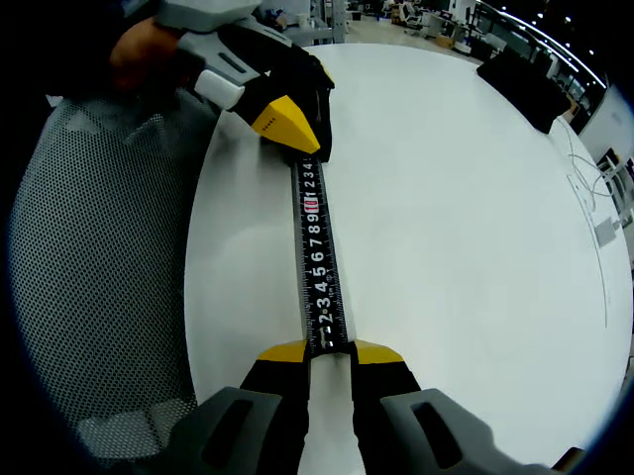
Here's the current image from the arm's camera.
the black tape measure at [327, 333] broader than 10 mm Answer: yep
